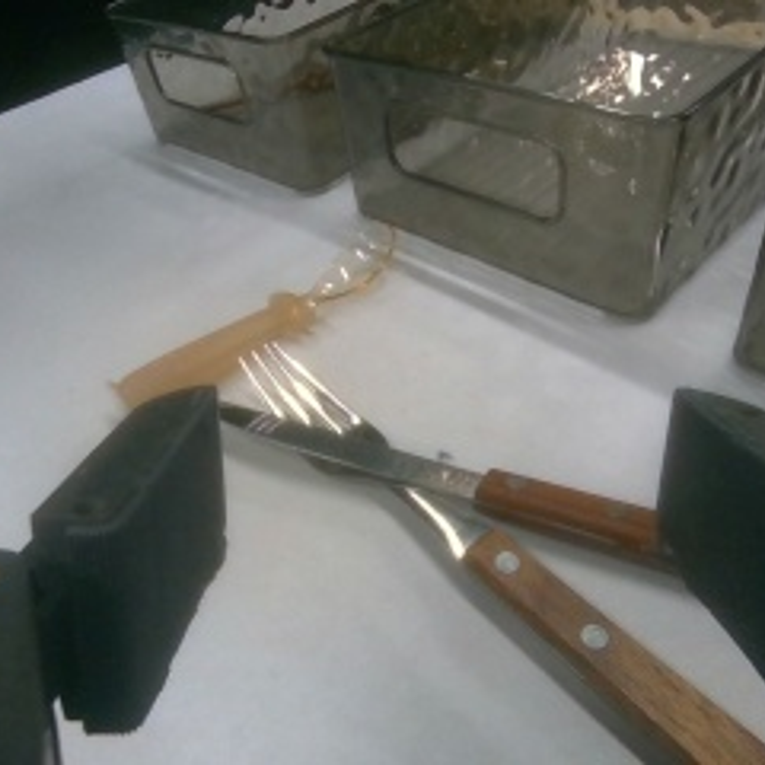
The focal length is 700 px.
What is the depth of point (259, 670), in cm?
17.7
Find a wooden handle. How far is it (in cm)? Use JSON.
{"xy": [680, 721], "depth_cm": 14.3}
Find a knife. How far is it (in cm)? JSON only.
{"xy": [540, 505], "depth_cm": 18.9}
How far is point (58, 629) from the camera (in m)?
0.07
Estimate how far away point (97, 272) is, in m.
0.33
